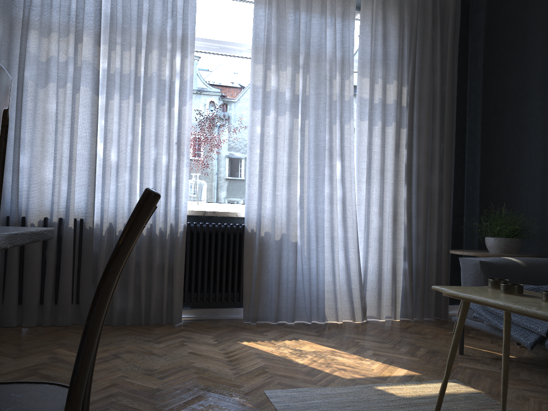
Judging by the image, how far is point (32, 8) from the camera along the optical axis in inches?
128

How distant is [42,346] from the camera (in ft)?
8.99

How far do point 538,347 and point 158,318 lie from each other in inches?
94.2

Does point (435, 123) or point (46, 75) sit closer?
point (46, 75)

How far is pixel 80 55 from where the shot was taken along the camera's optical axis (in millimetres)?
3285

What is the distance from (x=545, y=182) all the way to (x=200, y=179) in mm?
2623

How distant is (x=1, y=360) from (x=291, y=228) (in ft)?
6.75

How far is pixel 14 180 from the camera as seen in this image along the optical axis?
318 centimetres

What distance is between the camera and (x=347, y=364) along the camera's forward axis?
261cm

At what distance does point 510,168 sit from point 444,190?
1.73 feet

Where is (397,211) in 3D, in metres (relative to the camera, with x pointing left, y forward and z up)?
(-1.02, 3.90, 0.01)

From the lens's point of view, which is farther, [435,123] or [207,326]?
[435,123]

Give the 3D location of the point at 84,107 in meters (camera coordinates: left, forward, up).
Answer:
(1.34, 3.34, 0.74)

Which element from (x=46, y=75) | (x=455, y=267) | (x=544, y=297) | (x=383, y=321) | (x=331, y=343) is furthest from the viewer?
(x=455, y=267)

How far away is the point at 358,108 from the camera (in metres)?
3.86

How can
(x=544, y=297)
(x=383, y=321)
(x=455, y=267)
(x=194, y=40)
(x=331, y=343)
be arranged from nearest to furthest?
1. (x=544, y=297)
2. (x=331, y=343)
3. (x=194, y=40)
4. (x=383, y=321)
5. (x=455, y=267)

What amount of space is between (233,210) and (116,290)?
114cm

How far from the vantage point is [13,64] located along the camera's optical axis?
322cm

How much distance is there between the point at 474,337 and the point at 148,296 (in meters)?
2.35

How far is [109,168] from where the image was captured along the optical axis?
10.9ft

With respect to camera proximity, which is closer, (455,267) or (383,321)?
(383,321)

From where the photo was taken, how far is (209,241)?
12.1 ft

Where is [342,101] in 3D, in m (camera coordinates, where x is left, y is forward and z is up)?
(-0.55, 3.77, 0.88)
